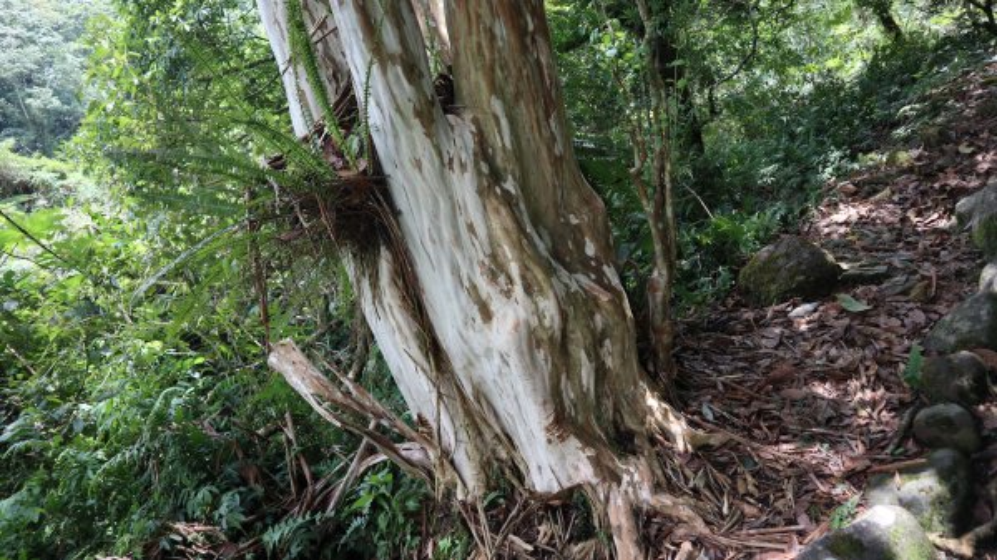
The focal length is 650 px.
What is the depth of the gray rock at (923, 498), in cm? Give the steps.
Edges: (865, 493), (968, 493)
True size: about 32.2 cm
Apparent size = 968 - 865 = 103 px
Distance = focal length * true size / apparent size = 650 * 32.2 / 103 = 203.2 cm
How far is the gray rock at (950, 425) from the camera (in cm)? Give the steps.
Edges: (911, 425), (981, 434)
True size: about 23.5 cm
Apparent size = sqrt((981 - 911)^2 + (434 - 425)^2) = 71 px
Distance = focal length * true size / apparent size = 650 * 23.5 / 71 = 215.1 cm
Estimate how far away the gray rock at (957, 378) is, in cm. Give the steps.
Edges: (919, 378), (987, 378)
True size: about 24.0 cm
Apparent size = 987 - 919 = 68 px
Distance = focal length * true size / apparent size = 650 * 24.0 / 68 = 229.4 cm
